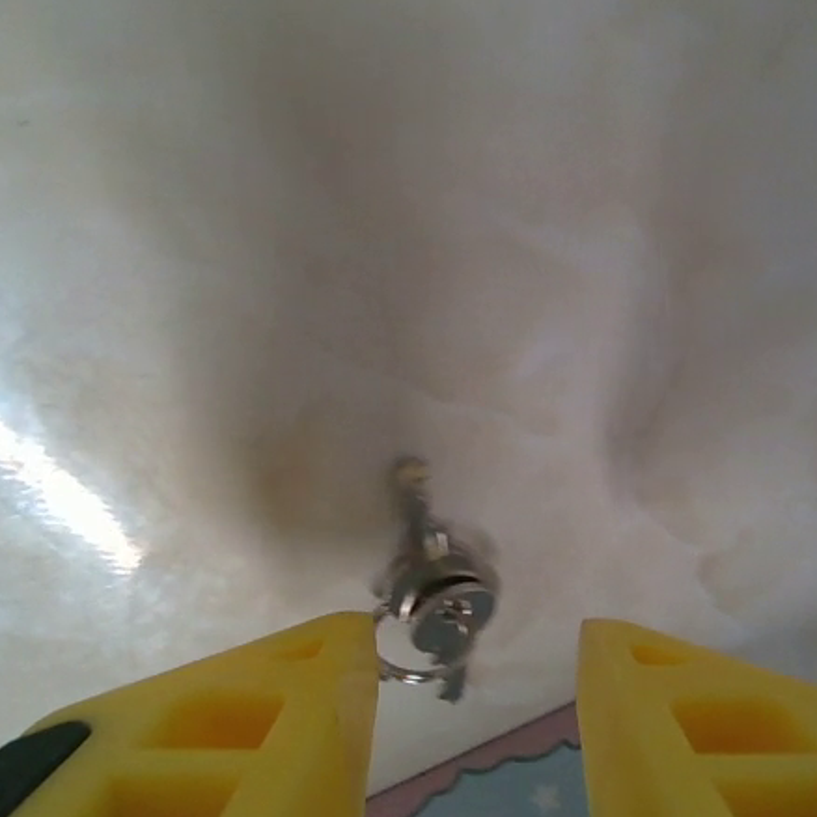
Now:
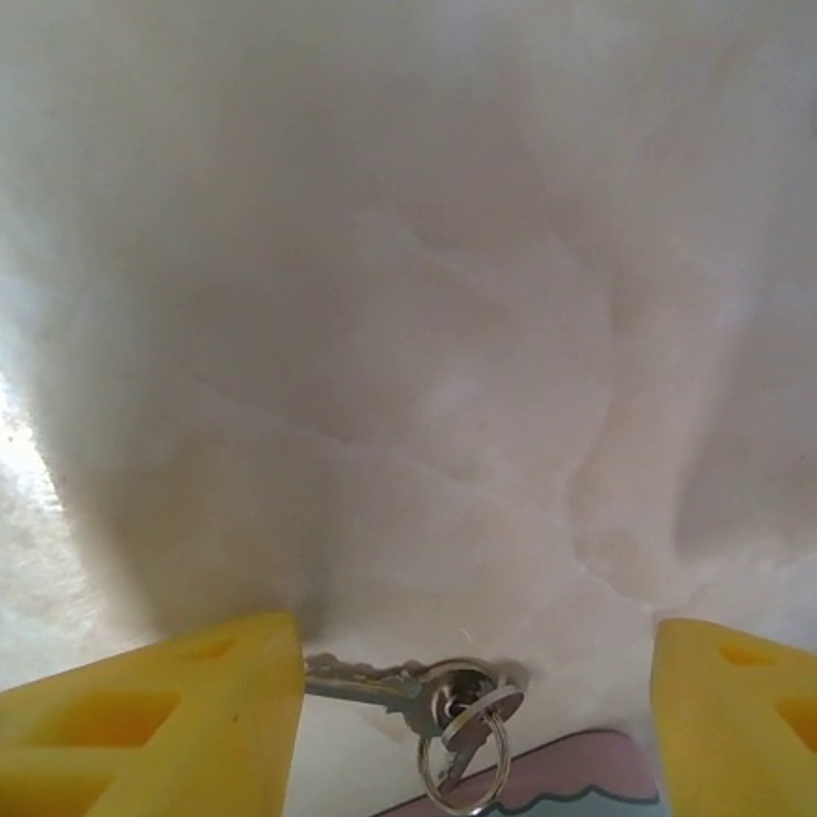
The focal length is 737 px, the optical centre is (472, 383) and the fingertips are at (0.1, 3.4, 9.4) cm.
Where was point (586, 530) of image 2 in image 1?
[648, 478]
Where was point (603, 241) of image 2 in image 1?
[666, 214]
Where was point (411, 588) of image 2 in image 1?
[493, 532]
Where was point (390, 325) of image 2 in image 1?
[484, 294]
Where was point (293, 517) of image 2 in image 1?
[397, 468]
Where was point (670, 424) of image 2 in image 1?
[721, 378]
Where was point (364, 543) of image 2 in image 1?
[455, 492]
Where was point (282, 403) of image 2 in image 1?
[391, 365]
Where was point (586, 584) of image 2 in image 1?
[645, 529]
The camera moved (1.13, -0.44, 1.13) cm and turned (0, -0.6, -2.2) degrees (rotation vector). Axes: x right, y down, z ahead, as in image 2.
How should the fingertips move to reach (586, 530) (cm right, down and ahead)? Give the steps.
Match in image 1: (648, 478)
Lens distortion: small
Corrected for the turn = (648, 478) rotated by (0, 0.6, 2.2) degrees = (652, 485)
Parallax in x = 652 - 586 = 66 px
Pixels from centre = 652 - 472 = 180 px
Depth = (focal length · move right - pixels from centre · move ahead) / parallax = (737 · 1.13 - 180 · 1.13) / 66 = (832.81 - 203.4) / 66 = 629.41 / 66 = 9.5 cm
Right of the camera = (x - centre x) · depth / focal length = (586 - 472) · 9.5 / 737 = 1.5 cm
Down from the camera = (y - centre y) · depth / focal length = (530 - 383) · 9.5 / 737 = 1.9 cm
From the fingertips = (right, down, depth) - fingertips = (1.5, 1.9, 9.5) - (0.1, 3.4, 9.4) = (1.4, -1.5, 0.1) cm
Would the fingertips close on that exact spot? maybe
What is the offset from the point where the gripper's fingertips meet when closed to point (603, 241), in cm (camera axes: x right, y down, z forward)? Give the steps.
Match in image 1: (666, 214)
Lens distortion: small
Corrected for the turn = (666, 214) rotated by (0, 0.6, 2.2) degrees = (681, 221)
Parallax in x = 681 - 603 = 78 px
Pixels from centre = 681 - 472 = 209 px
Depth = (focal length · move right - pixels from centre · move ahead) / parallax = (737 · 1.13 - 209 · 1.13) / 78 = (832.81 - 236.17) / 78 = 596.64 / 78 = 7.6 cm
Right of the camera = (x - centre x) · depth / focal length = (603 - 472) · 7.6 / 737 = 1.4 cm
Down from the camera = (y - centre y) · depth / focal length = (241 - 383) · 7.6 / 737 = -1.5 cm
From the fingertips = (right, down, depth) - fingertips = (1.4, -1.5, 7.6) - (0.1, 3.4, 9.4) = (1.3, -4.9, -1.8) cm
Would the fingertips close on that exact spot? no
